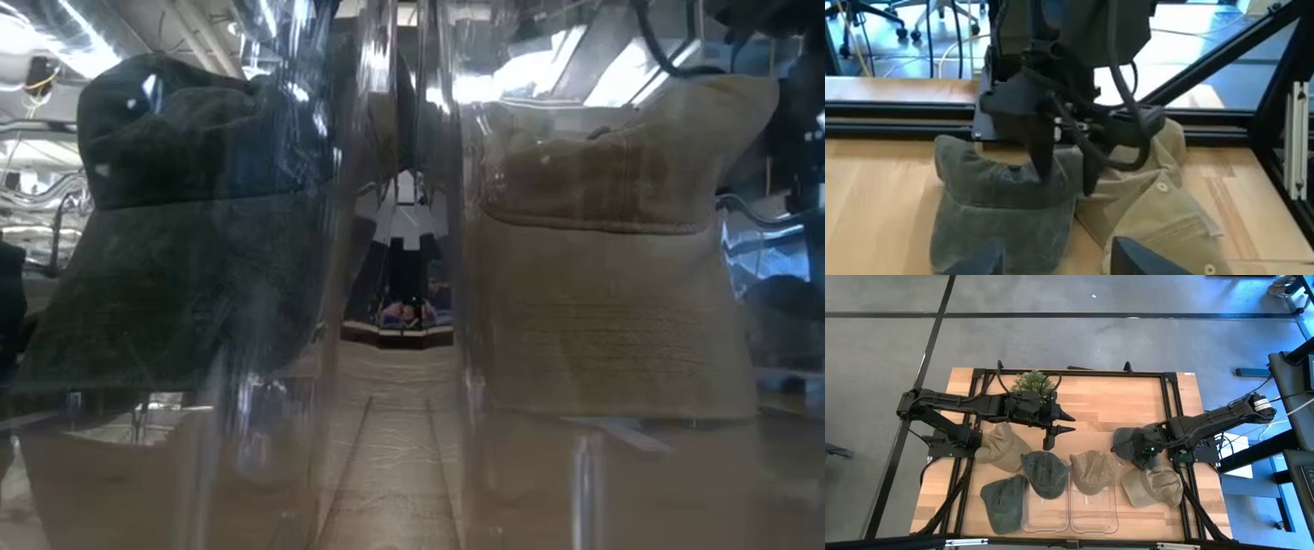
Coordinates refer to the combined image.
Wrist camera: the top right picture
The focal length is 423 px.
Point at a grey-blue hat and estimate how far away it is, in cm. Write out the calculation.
Position in the image: (1002, 213)
Opposite edges: (940, 204), (1073, 215)
Apparent span = sqrt((1073 - 940)^2 + (215 - 204)^2) = 133 px
True span ≈ 15.0 cm
Depth = focal length * true span / apparent span = 423 * 15.0 / 133 = 47.7 cm
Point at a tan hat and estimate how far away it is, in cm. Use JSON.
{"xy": [1163, 209], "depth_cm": 31.1}
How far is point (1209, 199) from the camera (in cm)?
54.8
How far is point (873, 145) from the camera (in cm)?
61.0
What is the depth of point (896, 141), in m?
0.62
